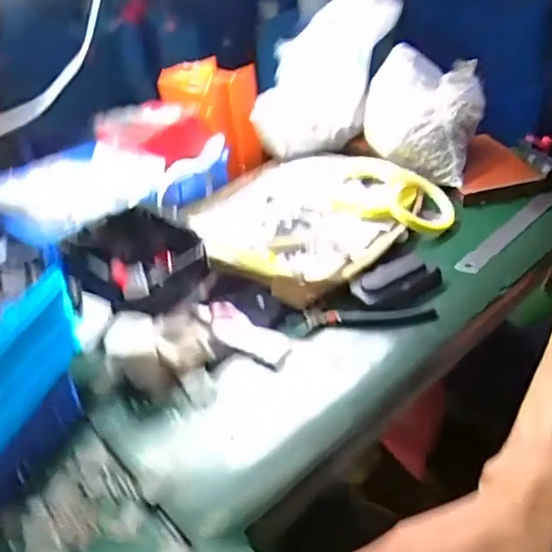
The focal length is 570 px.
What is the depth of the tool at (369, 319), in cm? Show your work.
Opposite edges: (280, 327), (434, 308)
True size across the view ≈ 16.3 cm
Size in the image = √((434 - 280)² + (327 - 308)²) = 155 px
Depth = focal length · true size / size in the image = 570 · 16.3 / 155 = 59.9 cm
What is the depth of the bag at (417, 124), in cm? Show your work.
Opposite edges: (469, 59), (438, 185)
True size across the view ≈ 18.6 cm
Size in the image = √((469 - 438)² + (185 - 59)²) = 130 px
Depth = focal length · true size / size in the image = 570 · 18.6 / 130 = 81.6 cm
